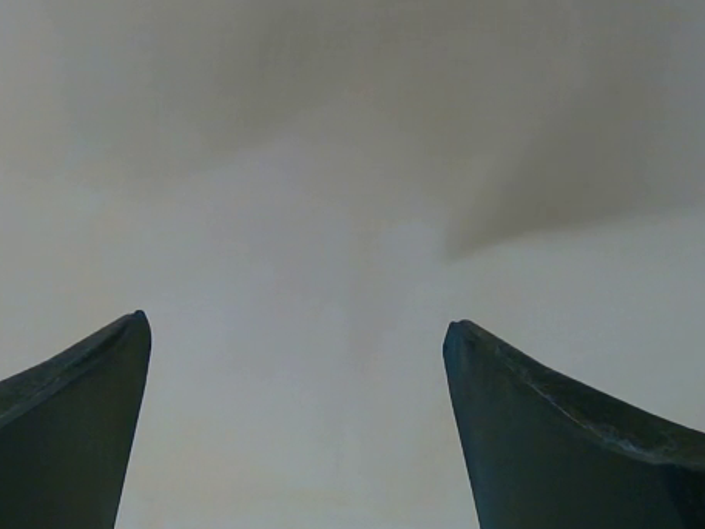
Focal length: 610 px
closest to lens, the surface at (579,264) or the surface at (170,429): surface at (579,264)
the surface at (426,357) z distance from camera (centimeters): 18.9
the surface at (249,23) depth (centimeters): 15.2
